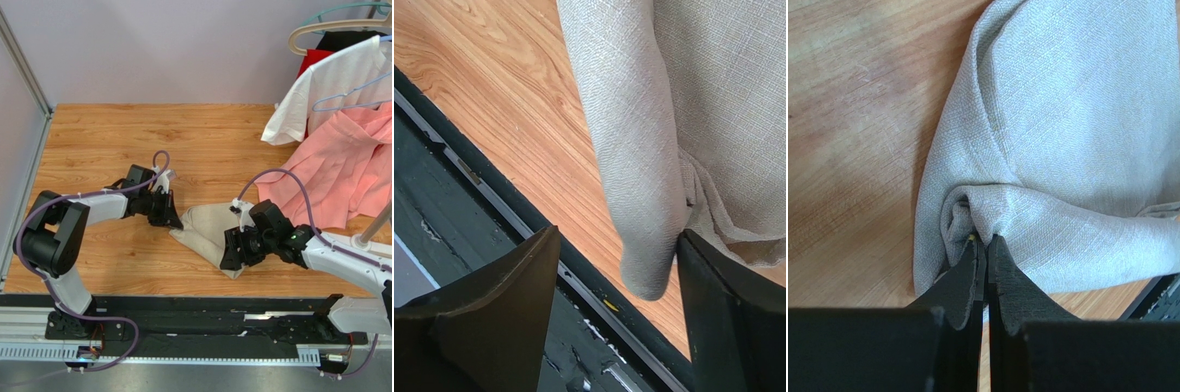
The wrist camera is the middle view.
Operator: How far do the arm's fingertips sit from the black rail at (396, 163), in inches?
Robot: About 10.4 inches from the black rail at (396, 163).
